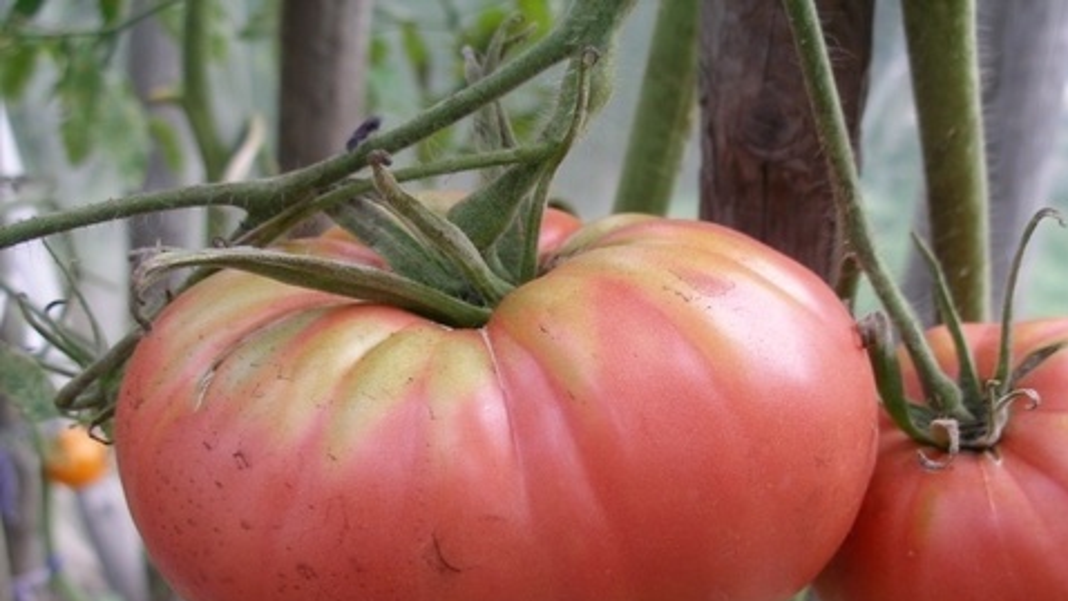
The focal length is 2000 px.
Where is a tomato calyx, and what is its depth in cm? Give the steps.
Position in the image: (966, 392)
Opposite edges: (921, 461), (1044, 208)
Size in the image = sqrt((1044 - 921)^2 + (461 - 208)^2) = 281 px
Real size ≈ 5.1 cm
Depth = focal length * real size / size in the image = 2000 * 5.1 / 281 = 36.3 cm
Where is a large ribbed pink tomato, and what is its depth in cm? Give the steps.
Position in the image: (499, 465)
Opposite edges: (130, 499), (874, 425)
Size in the image = sqrt((874 - 130)^2 + (499 - 425)^2) = 748 px
Real size ≈ 11.6 cm
Depth = focal length * real size / size in the image = 2000 * 11.6 / 748 = 31.0 cm
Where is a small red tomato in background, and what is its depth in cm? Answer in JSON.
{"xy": [1042, 530], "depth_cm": 35.2}
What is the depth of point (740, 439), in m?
0.310
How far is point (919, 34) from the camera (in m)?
0.395
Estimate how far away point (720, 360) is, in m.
0.312
